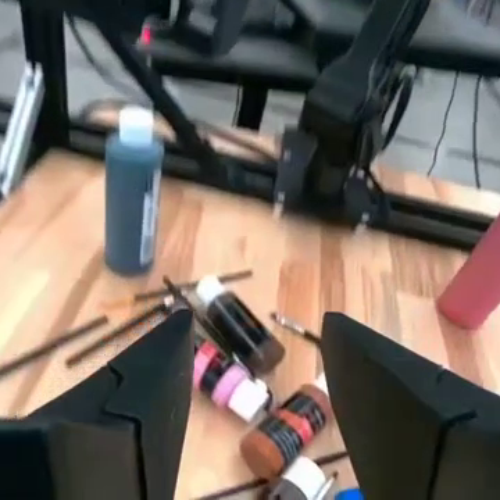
alignment move for the white-capped blue bottle at (135, 147), in centimetres?
left by 7.7 cm / up by 0.6 cm
